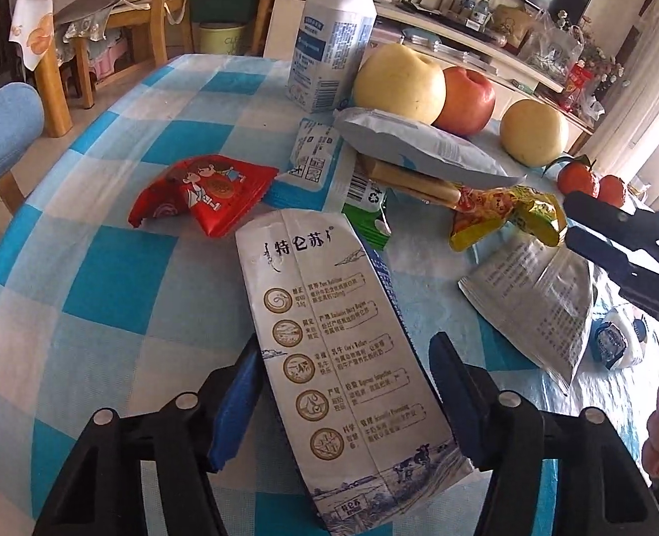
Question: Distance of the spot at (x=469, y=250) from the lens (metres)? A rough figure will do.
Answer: 0.19 metres.

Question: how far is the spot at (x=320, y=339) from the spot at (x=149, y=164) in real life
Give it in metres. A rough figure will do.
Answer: 0.17 metres.

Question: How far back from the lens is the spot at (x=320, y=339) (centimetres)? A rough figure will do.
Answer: 11 centimetres.

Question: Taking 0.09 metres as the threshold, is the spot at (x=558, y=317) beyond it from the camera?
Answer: Yes.

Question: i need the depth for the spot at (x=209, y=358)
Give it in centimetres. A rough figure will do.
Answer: 12 centimetres.

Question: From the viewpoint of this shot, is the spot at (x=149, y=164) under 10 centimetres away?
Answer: No.

